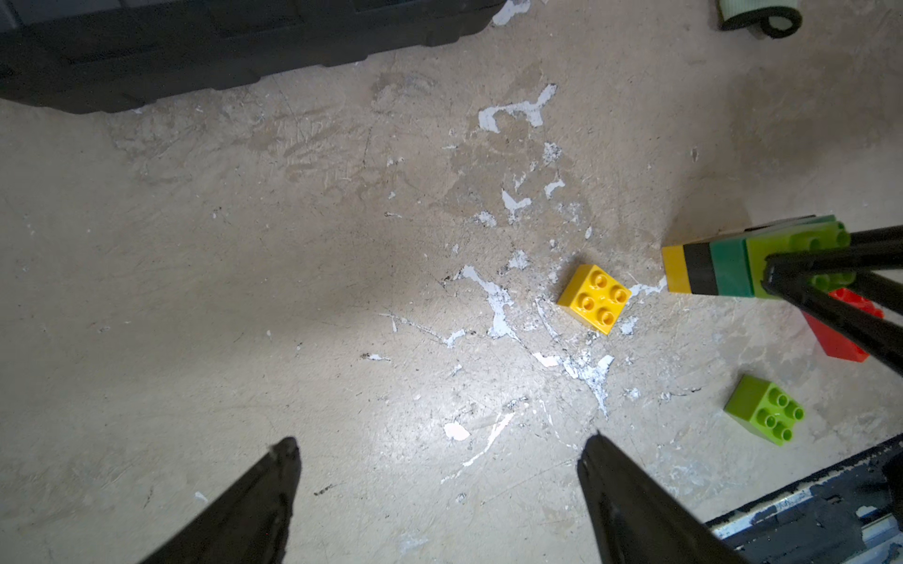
Which side of the frame, right or left, holds the big black plastic tool case at (89, 55)? -> left
Would the right arm have the shorter reach to the big black plastic tool case at (89, 55), if arms stood at the photo's left and right edges? -> no
I want a half-size crop that includes the lime green square brick at (760, 406). Which half do I discard, right or left? -> left
